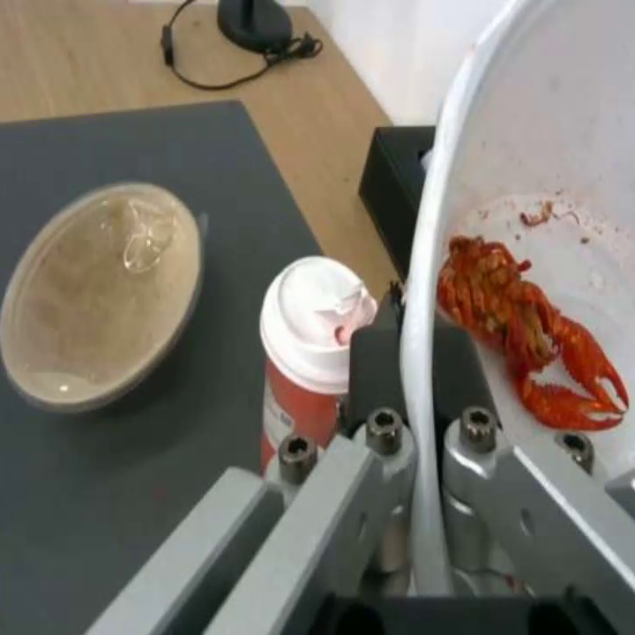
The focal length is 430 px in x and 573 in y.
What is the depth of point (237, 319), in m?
0.515
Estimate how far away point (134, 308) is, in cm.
45.5
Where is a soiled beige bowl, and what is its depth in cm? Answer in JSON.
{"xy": [100, 294], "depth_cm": 44.8}
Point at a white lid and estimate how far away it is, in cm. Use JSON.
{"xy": [318, 301], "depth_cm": 31.0}
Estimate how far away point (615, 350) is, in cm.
19.2
